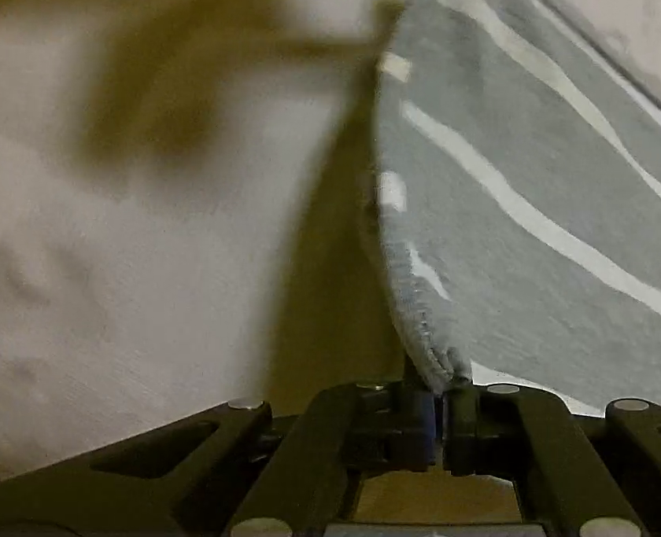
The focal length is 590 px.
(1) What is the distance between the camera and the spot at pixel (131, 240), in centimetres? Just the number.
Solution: 25.3
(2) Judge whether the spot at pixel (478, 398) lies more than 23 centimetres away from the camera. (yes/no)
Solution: no
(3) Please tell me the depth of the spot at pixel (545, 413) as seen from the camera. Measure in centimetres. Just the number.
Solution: 8.7
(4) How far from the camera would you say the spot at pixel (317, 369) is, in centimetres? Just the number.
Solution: 25.1
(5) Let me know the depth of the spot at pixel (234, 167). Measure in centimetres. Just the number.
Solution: 27.6
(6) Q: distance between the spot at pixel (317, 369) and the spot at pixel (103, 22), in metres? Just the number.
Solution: 0.221
